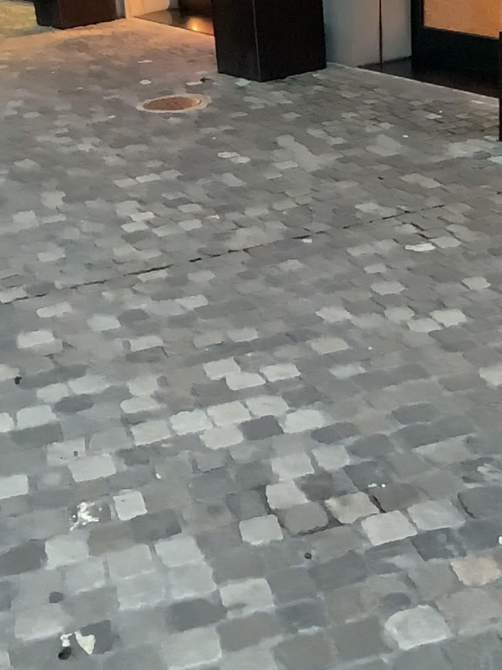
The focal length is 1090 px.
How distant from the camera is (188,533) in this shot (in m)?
2.29

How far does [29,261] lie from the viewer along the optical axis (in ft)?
12.7

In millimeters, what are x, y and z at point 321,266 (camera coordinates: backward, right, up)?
(-3594, 235, 227)

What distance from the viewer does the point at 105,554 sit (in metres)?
2.25

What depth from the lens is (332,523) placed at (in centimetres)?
228

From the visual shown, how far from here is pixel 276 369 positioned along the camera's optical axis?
2931 mm

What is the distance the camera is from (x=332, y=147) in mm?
4863

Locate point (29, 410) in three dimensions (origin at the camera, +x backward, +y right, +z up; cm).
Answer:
(-284, -57, -19)

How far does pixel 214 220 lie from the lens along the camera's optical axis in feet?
13.5

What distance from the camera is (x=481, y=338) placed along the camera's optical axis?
3015 millimetres

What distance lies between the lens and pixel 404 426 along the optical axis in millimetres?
2616

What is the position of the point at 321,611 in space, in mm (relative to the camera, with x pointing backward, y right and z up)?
(-2025, 129, -495)
